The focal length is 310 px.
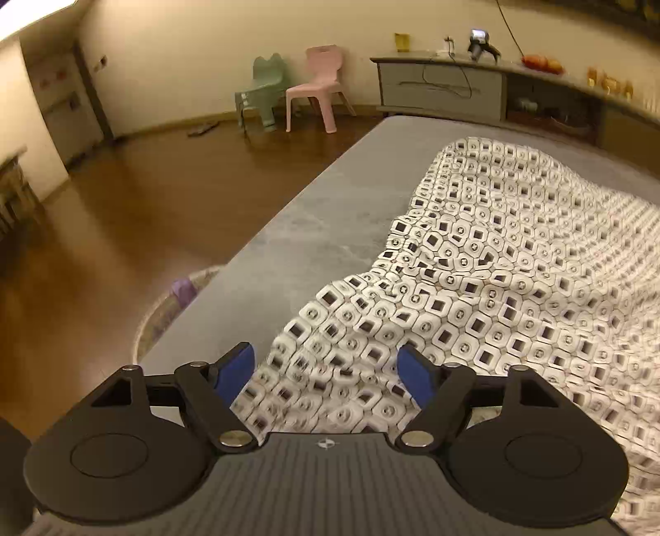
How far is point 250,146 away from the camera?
5.627 ft

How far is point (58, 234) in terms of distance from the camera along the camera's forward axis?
1.50 metres

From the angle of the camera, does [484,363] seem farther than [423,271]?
No

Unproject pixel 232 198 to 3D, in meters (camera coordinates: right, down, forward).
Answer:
(-0.407, -0.355, 1.318)

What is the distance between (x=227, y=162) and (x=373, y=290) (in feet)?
5.44

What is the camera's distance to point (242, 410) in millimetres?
157

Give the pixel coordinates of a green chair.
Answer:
[264,90]

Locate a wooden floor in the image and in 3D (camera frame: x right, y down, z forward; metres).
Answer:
(123,214), at (-1.118, -0.352, 1.448)

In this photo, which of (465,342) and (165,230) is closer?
(465,342)

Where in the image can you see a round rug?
[165,305]

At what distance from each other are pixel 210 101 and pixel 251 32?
2.326 feet

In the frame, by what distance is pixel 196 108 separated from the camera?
2.15m

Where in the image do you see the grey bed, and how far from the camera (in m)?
(313, 222), 0.271 m

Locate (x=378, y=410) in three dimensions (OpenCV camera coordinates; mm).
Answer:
(28, 69, 151)

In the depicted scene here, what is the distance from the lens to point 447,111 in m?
1.18

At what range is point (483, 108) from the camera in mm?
1084

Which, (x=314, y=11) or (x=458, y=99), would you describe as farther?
(x=314, y=11)

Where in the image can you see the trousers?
[487,280]

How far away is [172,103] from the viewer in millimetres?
2204

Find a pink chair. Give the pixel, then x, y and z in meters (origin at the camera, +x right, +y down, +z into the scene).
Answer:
(317, 82), at (-0.039, -1.157, 1.579)

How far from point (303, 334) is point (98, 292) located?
1.26 m

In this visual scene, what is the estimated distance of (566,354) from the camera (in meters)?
0.15

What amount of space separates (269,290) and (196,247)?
3.286 feet
